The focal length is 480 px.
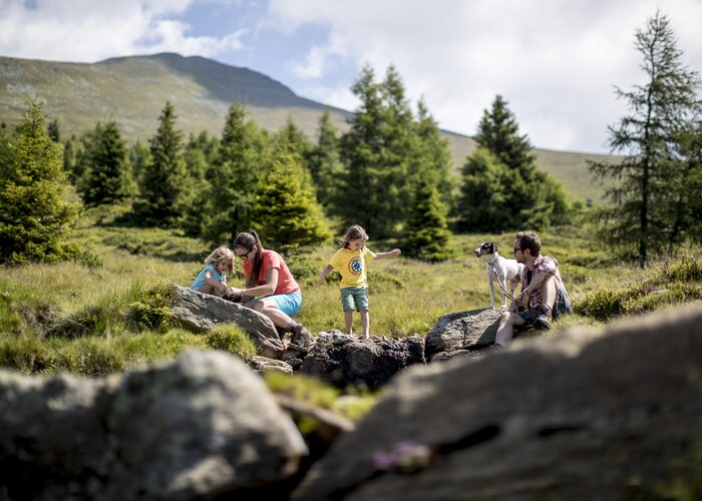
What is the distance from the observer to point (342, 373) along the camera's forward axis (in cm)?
757

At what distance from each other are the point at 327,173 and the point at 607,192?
2975 cm

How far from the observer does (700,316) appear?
2250mm

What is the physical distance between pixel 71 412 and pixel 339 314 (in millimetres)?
9212

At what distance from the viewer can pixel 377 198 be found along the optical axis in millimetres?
35688

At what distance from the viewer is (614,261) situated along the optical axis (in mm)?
22500

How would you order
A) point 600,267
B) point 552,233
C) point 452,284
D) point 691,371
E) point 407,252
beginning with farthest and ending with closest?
point 552,233, point 407,252, point 600,267, point 452,284, point 691,371

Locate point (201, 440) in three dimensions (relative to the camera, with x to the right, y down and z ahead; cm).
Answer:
(-73, 92, 235)

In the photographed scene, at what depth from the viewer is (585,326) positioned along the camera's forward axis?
24.6ft

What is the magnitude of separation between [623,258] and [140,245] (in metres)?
25.4

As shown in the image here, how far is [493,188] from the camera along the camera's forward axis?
3988 cm

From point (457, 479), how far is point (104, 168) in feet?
150

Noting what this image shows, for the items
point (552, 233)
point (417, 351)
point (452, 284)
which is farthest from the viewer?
point (552, 233)

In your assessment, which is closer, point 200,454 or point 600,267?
point 200,454

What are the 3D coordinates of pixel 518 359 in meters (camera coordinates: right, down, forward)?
(0.82, 0.53, 2.36)

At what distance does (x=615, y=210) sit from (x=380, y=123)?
19.6m

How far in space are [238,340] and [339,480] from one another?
5.99 meters

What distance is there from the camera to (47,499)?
9.12ft

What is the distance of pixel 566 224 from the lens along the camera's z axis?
145ft

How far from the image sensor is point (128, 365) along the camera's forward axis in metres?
7.27

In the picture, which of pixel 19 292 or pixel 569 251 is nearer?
pixel 19 292

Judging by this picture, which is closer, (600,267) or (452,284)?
(452,284)

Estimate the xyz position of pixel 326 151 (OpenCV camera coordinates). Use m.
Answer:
(-2.75, -11.04, 54.00)
